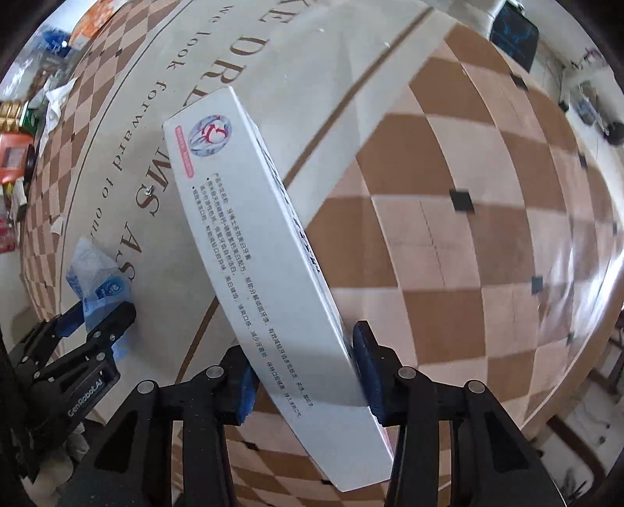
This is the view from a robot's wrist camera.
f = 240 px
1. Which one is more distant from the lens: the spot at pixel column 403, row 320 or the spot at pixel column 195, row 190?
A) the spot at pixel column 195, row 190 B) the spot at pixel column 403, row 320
B
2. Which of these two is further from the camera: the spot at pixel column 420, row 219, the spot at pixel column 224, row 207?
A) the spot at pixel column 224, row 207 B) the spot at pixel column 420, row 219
B
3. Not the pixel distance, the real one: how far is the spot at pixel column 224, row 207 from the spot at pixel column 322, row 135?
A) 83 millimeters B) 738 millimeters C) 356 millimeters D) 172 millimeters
A
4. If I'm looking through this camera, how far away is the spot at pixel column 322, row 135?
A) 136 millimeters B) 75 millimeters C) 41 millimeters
A
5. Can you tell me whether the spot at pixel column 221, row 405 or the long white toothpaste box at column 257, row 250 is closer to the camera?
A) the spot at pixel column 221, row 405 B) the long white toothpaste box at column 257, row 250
A
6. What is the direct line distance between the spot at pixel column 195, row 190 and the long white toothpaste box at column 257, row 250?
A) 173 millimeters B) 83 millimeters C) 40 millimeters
C
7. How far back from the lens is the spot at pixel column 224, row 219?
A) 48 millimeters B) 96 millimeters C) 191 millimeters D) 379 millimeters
B
